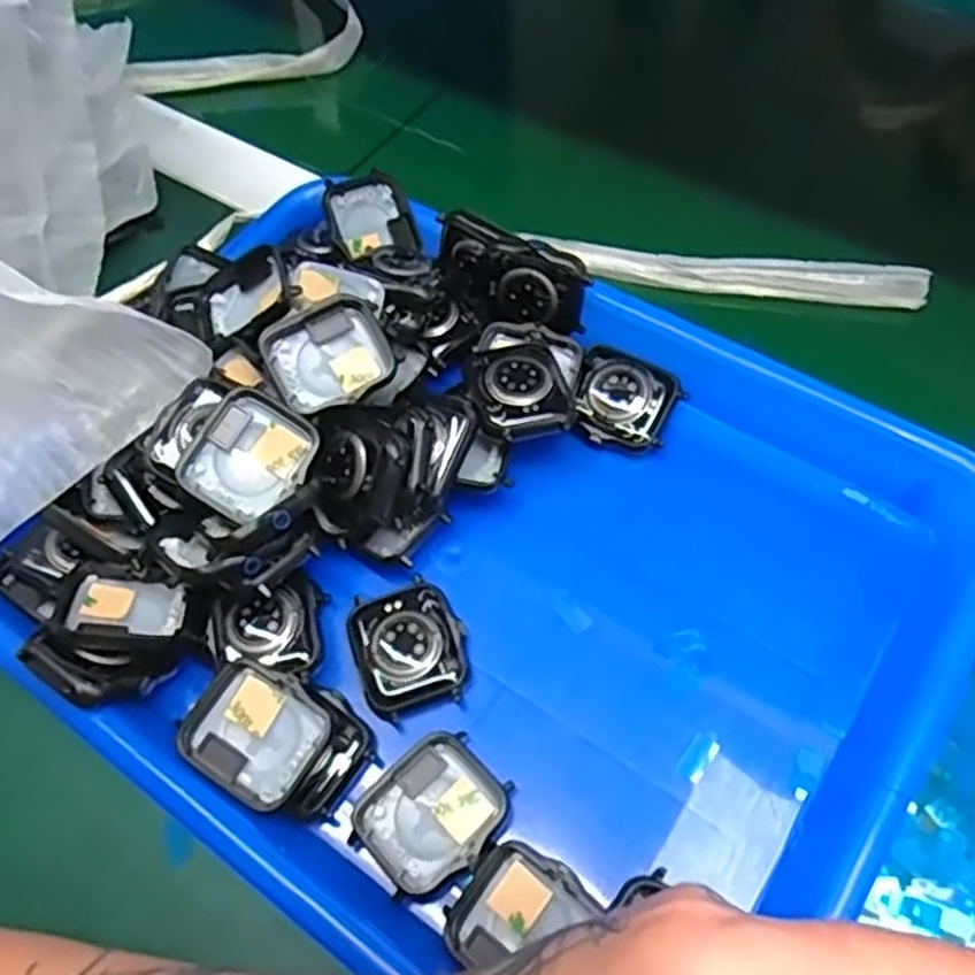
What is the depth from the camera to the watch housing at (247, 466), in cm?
29.1
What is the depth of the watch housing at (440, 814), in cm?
27.2
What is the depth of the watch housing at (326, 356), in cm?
31.0
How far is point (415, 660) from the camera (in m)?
0.291
